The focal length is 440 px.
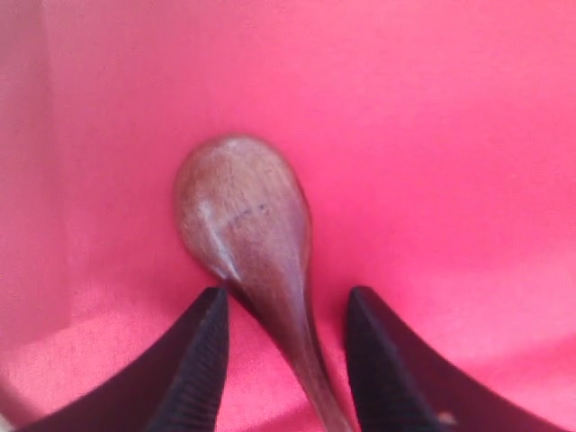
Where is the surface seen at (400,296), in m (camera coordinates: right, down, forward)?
(0.030, 0.026, 0.117)

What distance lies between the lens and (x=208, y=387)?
0.309 ft

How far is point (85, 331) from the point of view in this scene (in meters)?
0.12

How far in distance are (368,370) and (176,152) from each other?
0.08 metres

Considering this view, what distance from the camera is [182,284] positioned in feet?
0.40

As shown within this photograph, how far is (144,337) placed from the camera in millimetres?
121

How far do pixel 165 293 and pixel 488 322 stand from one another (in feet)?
0.28

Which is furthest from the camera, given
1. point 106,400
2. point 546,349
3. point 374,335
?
point 546,349

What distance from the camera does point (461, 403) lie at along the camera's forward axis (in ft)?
0.22

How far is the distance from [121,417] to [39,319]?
75 mm

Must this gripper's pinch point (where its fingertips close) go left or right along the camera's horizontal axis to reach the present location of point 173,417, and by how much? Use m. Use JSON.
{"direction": "left", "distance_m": 0.018}

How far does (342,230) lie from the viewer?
12.0 cm

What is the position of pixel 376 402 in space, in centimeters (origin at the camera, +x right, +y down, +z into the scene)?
(1.9, 4.2, 9.2)

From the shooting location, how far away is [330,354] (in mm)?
118

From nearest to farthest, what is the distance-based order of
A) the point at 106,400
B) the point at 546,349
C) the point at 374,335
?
the point at 106,400 → the point at 374,335 → the point at 546,349

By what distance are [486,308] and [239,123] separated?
3.23 inches

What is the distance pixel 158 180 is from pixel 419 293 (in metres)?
0.08

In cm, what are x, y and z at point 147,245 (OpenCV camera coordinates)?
(-3.9, 1.3, 12.4)

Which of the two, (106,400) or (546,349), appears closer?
(106,400)

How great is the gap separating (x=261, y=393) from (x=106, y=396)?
0.06m

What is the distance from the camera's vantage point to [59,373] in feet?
0.40

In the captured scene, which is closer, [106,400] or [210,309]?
[106,400]

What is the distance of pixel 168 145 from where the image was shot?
0.13 metres

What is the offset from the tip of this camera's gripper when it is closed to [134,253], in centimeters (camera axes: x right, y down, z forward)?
(-4.4, -1.8, 0.4)

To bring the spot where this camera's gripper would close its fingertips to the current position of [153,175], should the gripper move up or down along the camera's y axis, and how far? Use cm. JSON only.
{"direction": "up", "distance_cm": 4.0}

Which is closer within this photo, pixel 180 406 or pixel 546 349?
pixel 180 406

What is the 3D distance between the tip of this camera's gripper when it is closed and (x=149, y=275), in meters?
0.04
